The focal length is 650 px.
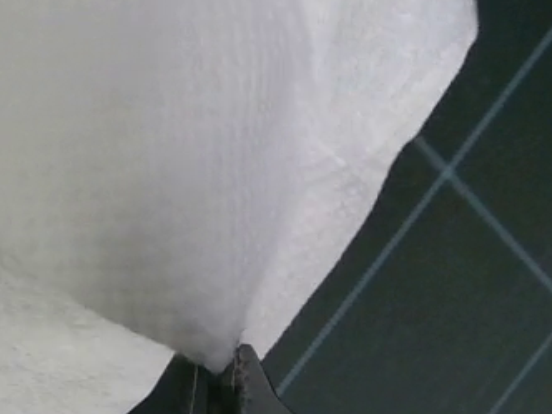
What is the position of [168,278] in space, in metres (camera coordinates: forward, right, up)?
(0.169, -0.028, -0.019)

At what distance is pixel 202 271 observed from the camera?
17.0 cm

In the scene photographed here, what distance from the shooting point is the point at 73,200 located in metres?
0.164

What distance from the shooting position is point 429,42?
17.4 centimetres

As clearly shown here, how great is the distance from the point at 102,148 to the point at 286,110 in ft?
0.158

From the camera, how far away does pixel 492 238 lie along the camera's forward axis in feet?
0.827

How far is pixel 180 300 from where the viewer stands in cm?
17.0

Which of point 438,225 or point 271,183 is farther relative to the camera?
point 438,225

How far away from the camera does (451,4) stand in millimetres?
177

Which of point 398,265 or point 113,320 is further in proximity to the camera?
point 398,265

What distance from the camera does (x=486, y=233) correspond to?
249 mm

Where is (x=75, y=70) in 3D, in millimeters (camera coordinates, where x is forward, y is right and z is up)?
(155, -48, 32)

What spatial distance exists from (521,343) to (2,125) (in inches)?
8.78

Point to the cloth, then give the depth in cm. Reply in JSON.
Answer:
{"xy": [27, 128], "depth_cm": 15.6}

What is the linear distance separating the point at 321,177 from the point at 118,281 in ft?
0.199

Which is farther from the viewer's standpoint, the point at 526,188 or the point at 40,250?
the point at 526,188

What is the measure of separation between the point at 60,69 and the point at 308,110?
6.3 cm

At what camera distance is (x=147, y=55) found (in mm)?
159
